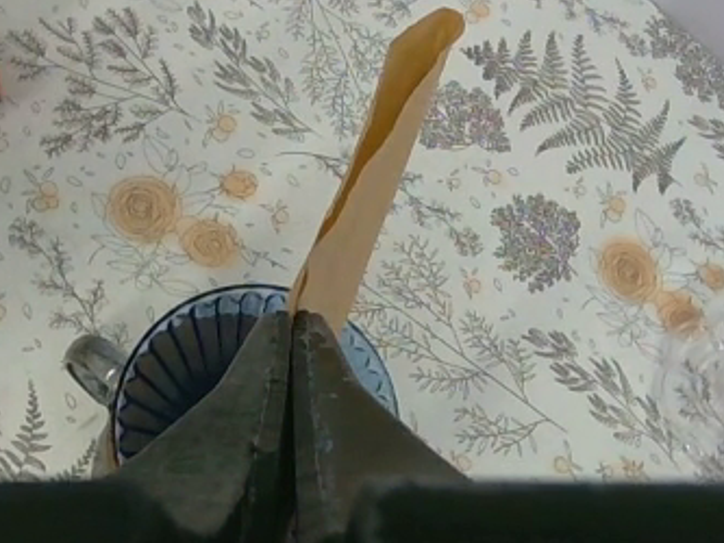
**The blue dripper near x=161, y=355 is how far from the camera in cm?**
Estimated at 28.1 cm.

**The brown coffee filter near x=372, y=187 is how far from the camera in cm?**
Estimated at 17.3 cm.

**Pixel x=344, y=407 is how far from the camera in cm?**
Estimated at 10.0 cm.

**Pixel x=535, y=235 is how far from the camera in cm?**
Estimated at 51.7 cm.

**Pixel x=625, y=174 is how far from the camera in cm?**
Estimated at 54.8 cm.

